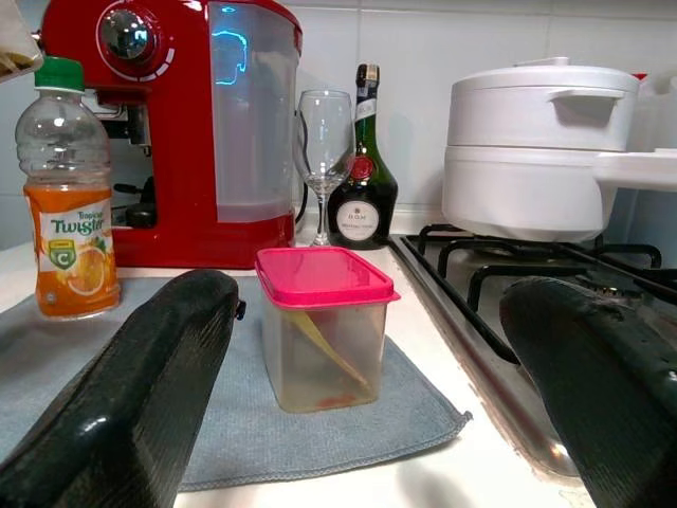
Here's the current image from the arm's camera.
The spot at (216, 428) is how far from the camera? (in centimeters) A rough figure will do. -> 20
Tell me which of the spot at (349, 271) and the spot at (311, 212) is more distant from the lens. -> spot at (311, 212)
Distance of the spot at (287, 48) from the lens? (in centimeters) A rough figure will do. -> 46
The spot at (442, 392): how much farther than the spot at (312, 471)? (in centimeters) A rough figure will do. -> 6
